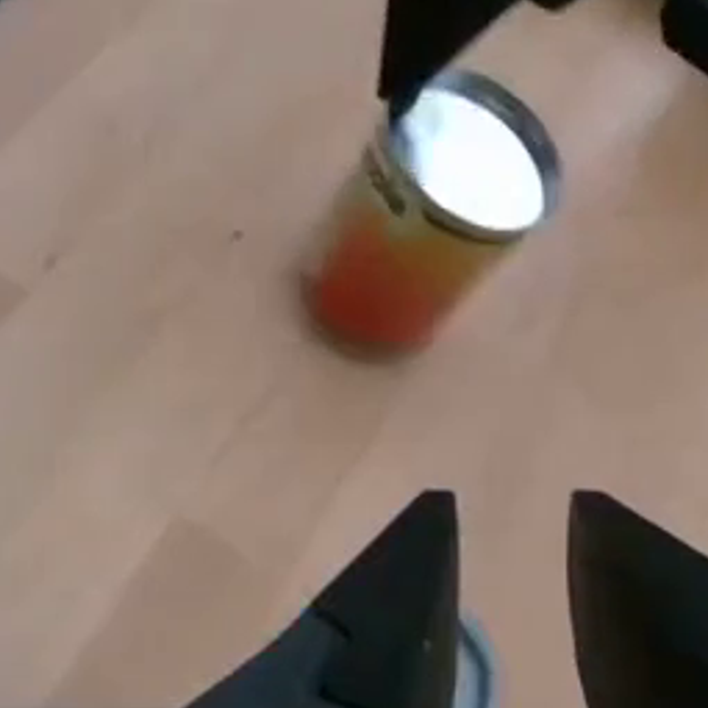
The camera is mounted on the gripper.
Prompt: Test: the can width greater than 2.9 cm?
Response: yep

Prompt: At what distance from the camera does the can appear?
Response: 29.9 cm

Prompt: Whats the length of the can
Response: 12.0 cm

